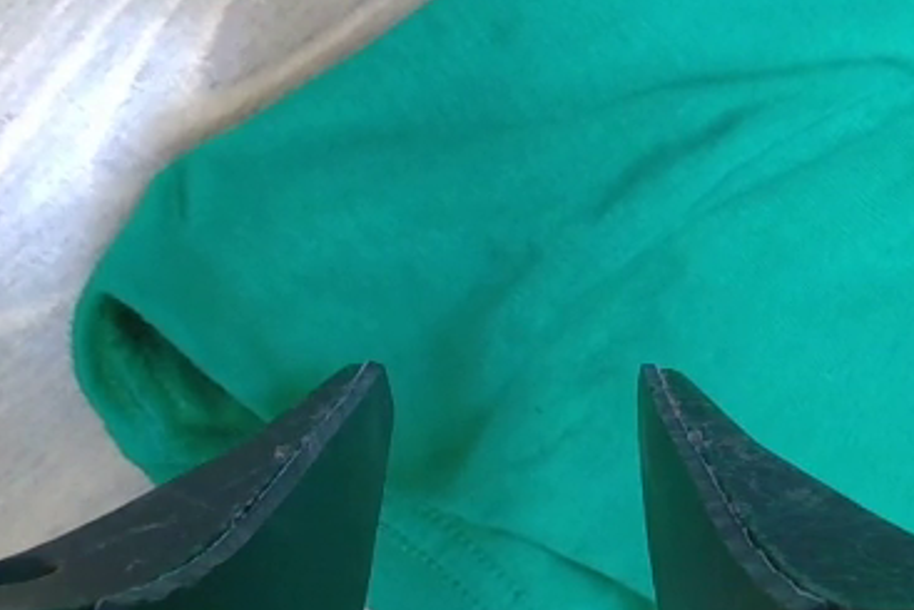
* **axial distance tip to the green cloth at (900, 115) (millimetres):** 69
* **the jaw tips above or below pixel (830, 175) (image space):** below
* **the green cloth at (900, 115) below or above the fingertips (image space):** above
